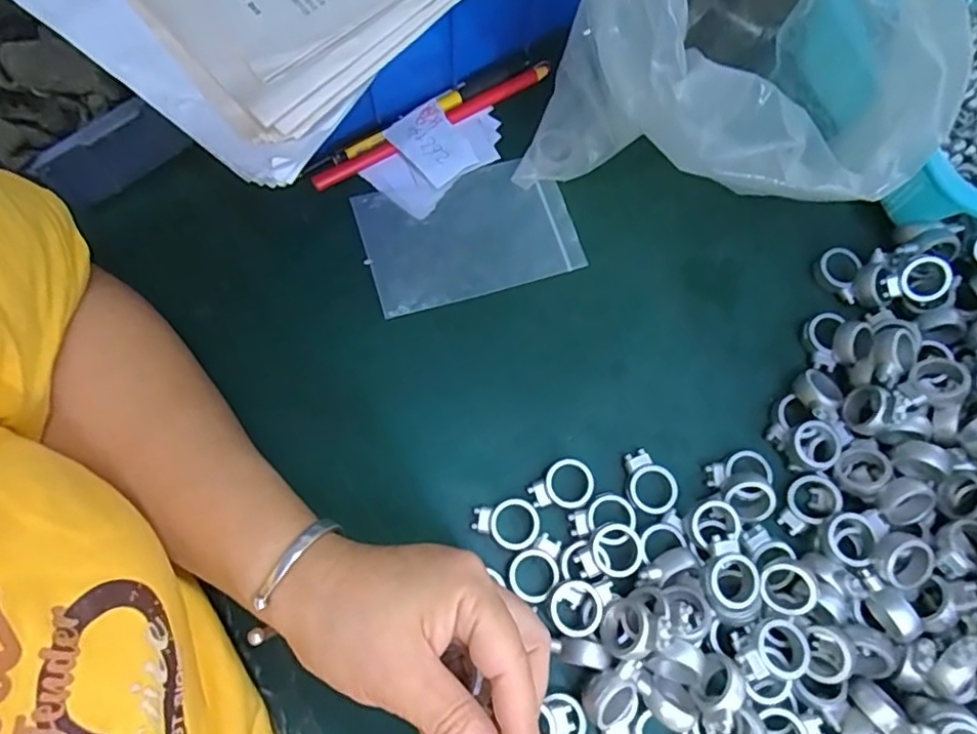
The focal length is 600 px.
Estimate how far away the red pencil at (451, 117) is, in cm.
37.5
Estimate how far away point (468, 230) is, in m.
0.357
